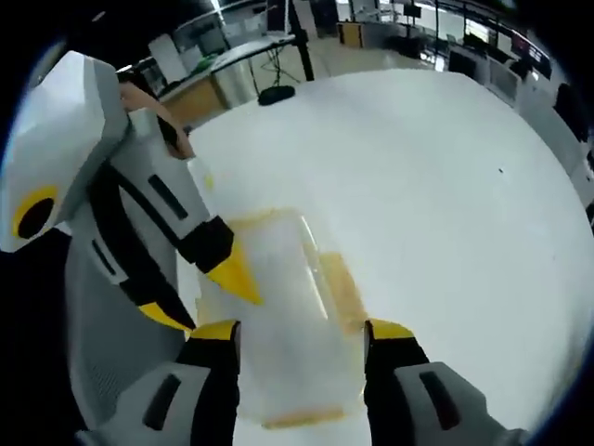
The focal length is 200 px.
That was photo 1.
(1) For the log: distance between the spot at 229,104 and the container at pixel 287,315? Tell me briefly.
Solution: 187 cm or so.
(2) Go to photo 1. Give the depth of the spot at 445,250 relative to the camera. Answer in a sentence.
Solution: That's 19 cm.
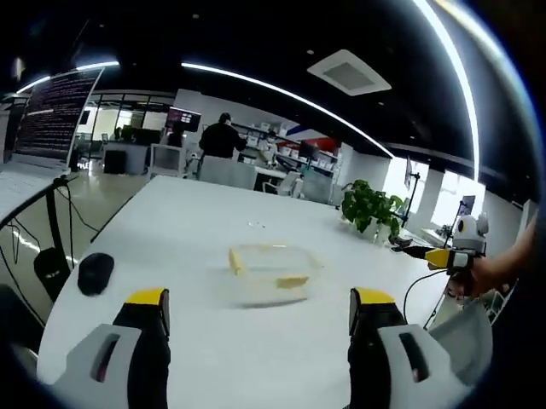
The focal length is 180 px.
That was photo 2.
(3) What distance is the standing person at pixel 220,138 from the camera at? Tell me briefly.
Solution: Approximately 224 cm.
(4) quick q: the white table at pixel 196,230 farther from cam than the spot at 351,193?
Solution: No
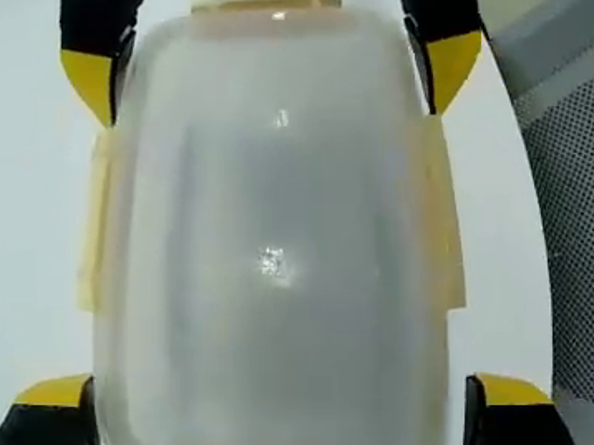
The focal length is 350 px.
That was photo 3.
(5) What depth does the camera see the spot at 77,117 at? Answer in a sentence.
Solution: It's roughly 19 cm from the lens.
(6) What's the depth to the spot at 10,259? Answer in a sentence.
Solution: It's 17 cm away.
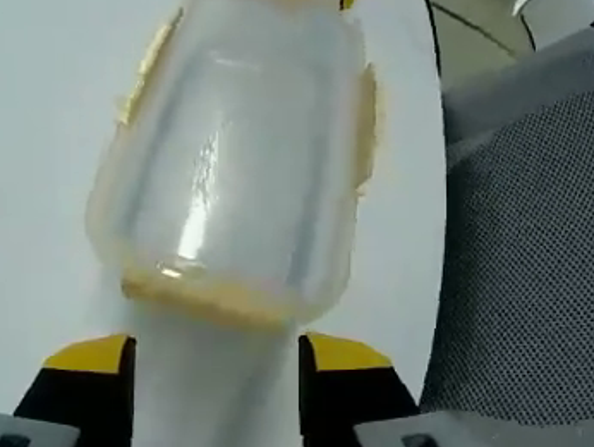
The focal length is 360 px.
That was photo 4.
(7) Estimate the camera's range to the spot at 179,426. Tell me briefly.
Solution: Maybe 17 cm.
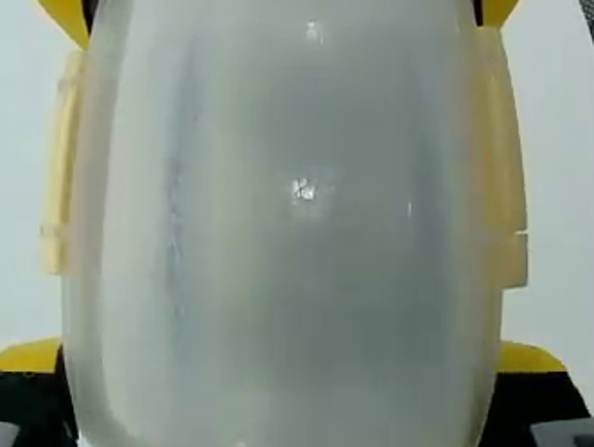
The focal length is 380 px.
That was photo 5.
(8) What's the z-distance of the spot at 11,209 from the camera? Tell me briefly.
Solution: Approximately 16 cm.
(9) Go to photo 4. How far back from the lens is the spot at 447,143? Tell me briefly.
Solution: About 31 cm from the camera.
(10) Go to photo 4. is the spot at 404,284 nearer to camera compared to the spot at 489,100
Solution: Yes
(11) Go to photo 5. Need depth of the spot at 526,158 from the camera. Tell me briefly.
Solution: Looks like 14 cm.
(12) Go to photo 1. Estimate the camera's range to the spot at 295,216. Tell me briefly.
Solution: Roughly 25 cm.
